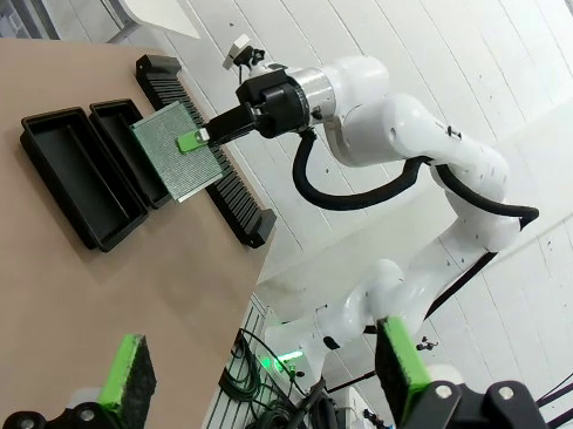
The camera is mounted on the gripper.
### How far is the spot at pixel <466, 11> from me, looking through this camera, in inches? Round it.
67 in

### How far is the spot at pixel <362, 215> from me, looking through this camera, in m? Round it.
2.03 m

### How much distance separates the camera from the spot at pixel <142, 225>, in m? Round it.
0.60 m

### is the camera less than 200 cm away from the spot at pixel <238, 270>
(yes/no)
yes

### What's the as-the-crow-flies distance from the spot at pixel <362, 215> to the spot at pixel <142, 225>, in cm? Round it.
154 cm

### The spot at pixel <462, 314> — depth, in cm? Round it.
211 cm

